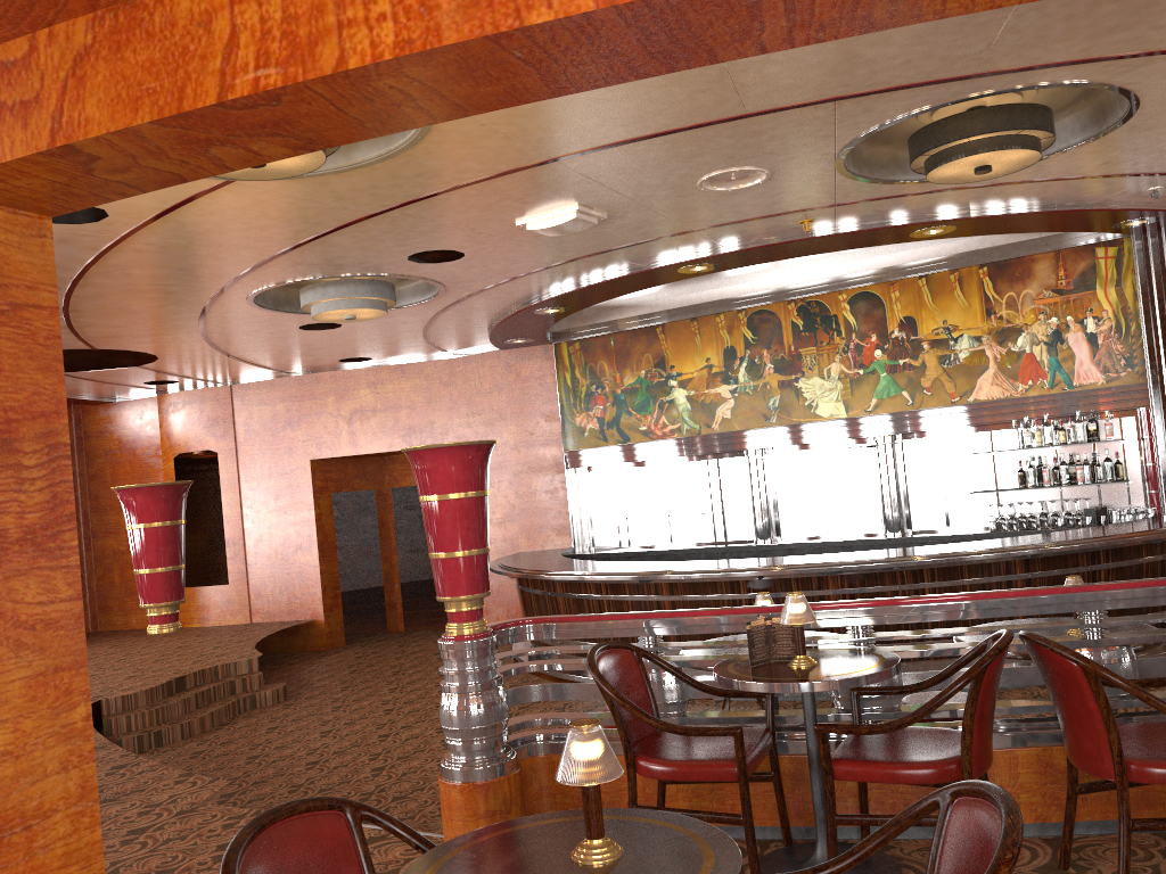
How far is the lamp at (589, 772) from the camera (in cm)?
190.7
